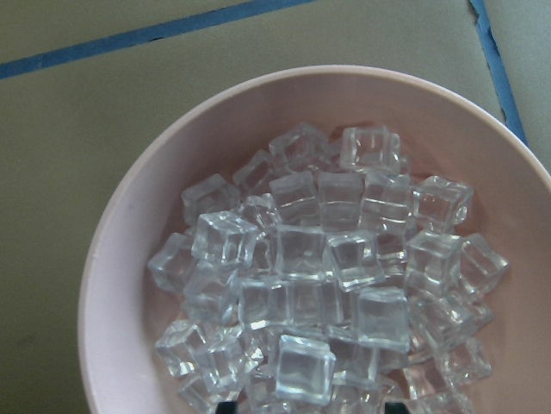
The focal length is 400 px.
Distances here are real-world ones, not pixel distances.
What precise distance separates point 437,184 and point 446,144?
0.023 m

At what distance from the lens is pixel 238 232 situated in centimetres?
18.8

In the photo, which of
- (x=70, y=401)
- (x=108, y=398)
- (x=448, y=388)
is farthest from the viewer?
(x=70, y=401)

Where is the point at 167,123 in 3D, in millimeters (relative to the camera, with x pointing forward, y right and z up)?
(258, -71, 53)

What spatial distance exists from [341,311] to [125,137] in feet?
0.568

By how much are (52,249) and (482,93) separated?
0.296 meters

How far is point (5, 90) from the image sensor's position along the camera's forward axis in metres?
0.259

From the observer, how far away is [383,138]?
19.6cm

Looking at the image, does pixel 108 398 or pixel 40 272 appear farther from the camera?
pixel 40 272

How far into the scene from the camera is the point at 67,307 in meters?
0.251

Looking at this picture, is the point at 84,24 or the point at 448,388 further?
the point at 84,24

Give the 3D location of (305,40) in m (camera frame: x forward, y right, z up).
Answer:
(0.262, 0.019, 0.109)

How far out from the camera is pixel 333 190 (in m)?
0.200

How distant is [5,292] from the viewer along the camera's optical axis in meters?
0.251

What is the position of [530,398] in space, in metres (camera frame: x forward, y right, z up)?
(0.176, 0.113, -0.085)

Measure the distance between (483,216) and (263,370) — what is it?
13.1 cm

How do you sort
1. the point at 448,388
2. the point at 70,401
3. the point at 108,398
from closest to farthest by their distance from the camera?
1. the point at 108,398
2. the point at 448,388
3. the point at 70,401

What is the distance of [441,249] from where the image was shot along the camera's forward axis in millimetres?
196

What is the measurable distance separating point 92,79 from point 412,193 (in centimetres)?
21.2

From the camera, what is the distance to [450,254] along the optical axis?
19.5 centimetres

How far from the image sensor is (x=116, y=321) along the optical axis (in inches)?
6.80

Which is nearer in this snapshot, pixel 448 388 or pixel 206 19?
pixel 448 388

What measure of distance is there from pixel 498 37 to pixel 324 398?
9.81 inches
